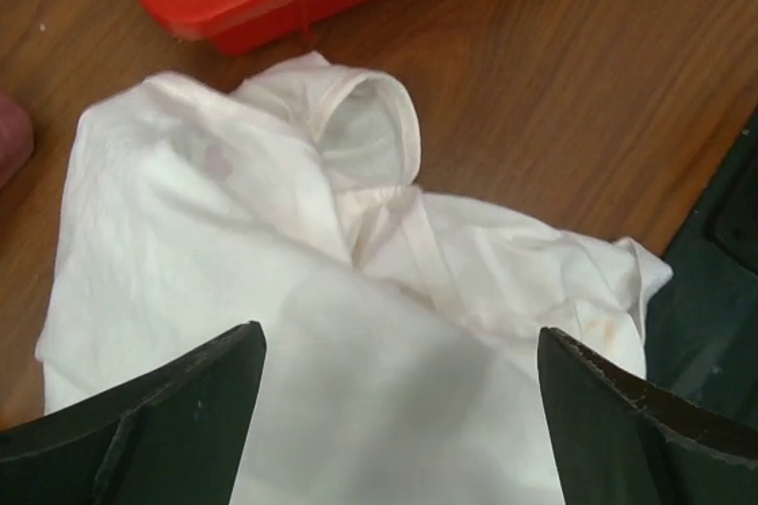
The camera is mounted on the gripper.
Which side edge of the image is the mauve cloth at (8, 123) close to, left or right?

left

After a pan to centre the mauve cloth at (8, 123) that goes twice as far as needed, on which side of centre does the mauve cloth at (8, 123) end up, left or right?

right

